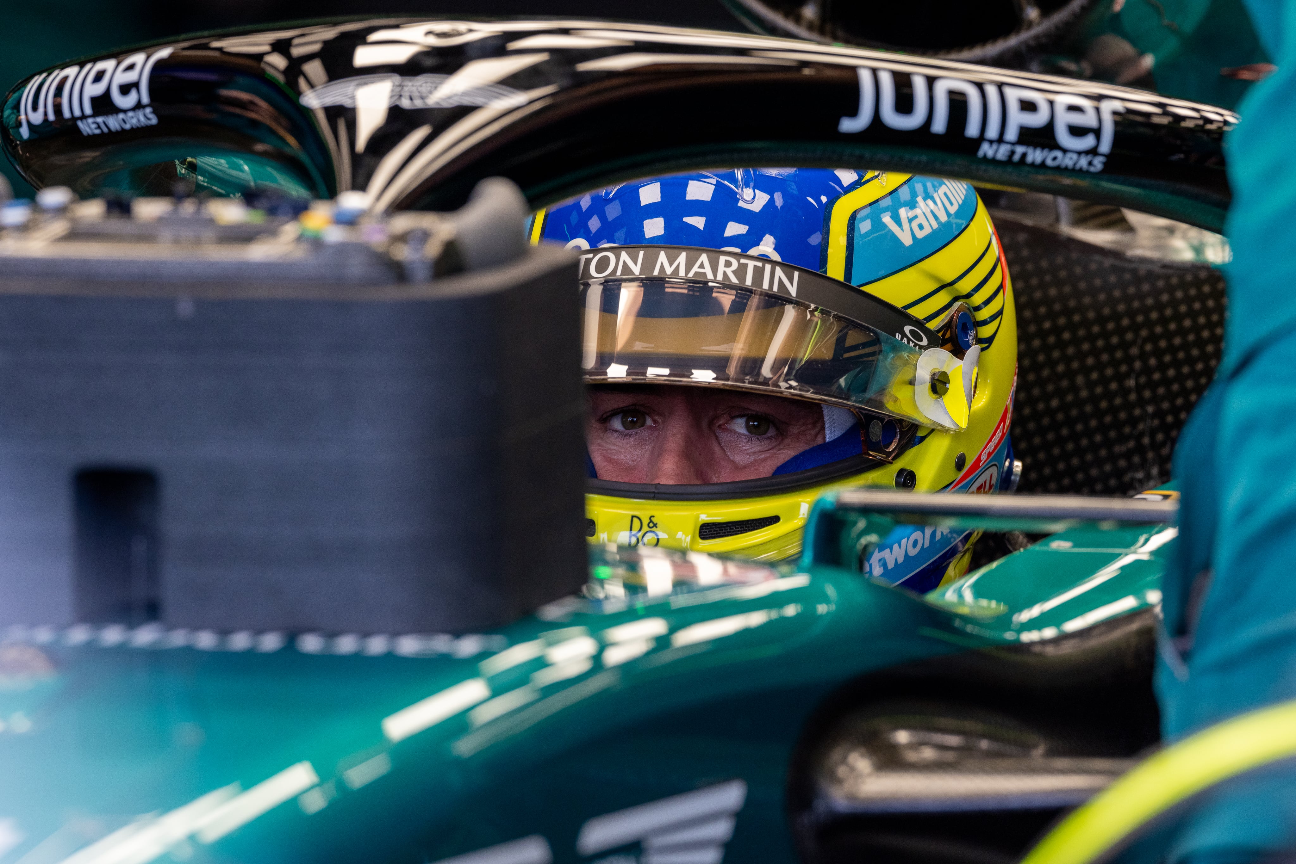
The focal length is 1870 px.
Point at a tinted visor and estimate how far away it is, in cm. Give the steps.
Position in the image: (747, 329)
Edges: (581, 298), (915, 360)
Size in pixels = sqrt((915 - 581)**2 + (360 - 298)**2) = 340 px
True size ~ 16.7 cm
Distance = focal length * true size / size in pixels = 1870 * 16.7 / 340 = 91.8 cm
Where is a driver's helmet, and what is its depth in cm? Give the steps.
Position in the image: (801, 332)
Edges: (529, 231), (1007, 425)
Size in pixels = sqrt((1007 - 529)**2 + (425 - 231)**2) = 516 px
True size ~ 26.0 cm
Distance = focal length * true size / size in pixels = 1870 * 26.0 / 516 = 94.2 cm
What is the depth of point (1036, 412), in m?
1.166
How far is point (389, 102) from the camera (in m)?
0.589
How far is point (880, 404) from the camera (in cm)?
93.8
